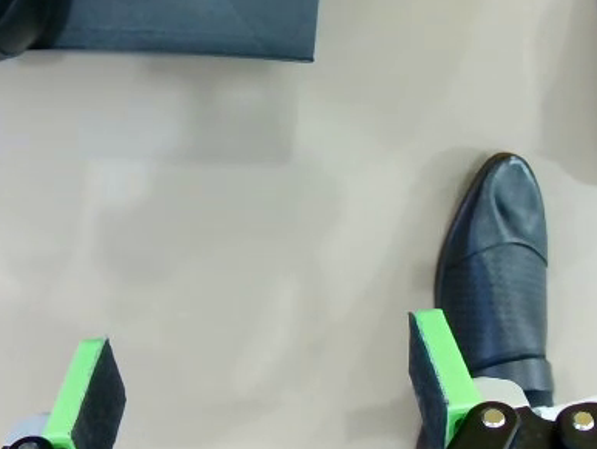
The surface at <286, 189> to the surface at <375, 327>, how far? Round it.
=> Approximately 5 inches
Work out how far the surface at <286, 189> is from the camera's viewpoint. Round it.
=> Approximately 15 inches
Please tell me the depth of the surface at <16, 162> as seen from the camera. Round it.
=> Approximately 13 inches
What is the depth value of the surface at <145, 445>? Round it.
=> Approximately 15 inches
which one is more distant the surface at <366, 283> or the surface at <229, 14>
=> The surface at <366, 283>
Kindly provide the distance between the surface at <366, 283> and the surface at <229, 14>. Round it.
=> Approximately 8 inches
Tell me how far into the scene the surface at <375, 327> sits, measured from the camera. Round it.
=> Approximately 16 inches
